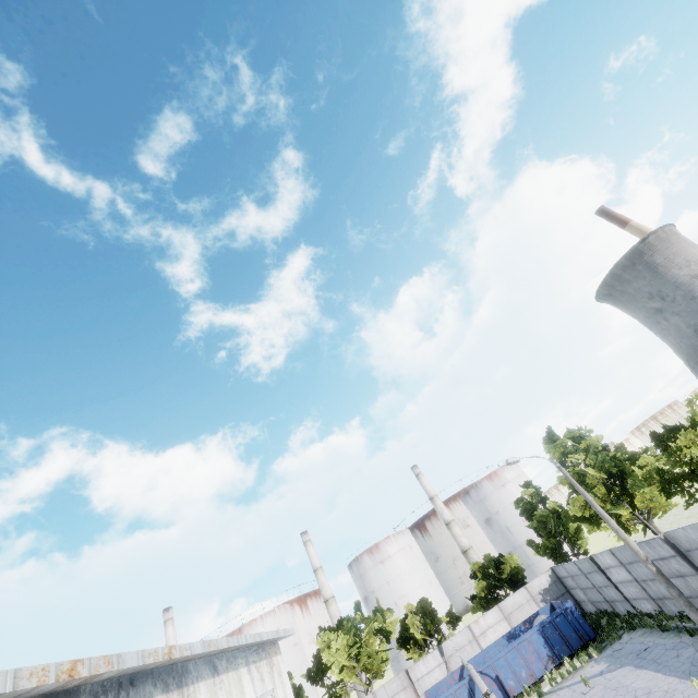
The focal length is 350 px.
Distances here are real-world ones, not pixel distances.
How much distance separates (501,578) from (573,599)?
5.89 meters

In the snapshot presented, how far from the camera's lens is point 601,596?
25.1 m

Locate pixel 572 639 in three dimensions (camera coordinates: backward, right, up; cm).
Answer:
(-2273, 1453, -1893)

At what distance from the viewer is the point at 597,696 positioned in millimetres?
16625

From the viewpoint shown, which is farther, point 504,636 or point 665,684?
point 504,636

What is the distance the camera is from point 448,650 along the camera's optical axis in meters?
28.5

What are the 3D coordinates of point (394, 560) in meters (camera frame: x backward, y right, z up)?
(-58.25, 7.55, -35.22)

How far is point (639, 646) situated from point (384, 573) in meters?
45.0

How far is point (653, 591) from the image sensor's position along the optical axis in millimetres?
19781

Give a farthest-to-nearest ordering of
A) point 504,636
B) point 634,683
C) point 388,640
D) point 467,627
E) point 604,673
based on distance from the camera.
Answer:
point 388,640, point 467,627, point 504,636, point 604,673, point 634,683

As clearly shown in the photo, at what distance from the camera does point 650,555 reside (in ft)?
60.3

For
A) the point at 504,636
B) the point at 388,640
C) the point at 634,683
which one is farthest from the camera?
the point at 388,640

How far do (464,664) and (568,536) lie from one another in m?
14.4

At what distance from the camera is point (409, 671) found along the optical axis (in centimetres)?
2797

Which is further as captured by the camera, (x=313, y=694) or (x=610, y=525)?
(x=313, y=694)

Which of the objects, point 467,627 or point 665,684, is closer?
point 665,684

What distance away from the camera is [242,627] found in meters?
55.6

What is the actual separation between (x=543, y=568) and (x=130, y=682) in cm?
6769

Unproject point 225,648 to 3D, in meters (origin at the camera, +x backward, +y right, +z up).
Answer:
(-7.18, -2.55, -6.16)

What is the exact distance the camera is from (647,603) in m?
20.8

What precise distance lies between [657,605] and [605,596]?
5240 mm

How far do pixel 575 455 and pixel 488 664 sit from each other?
1467 centimetres

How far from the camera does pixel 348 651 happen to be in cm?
3173
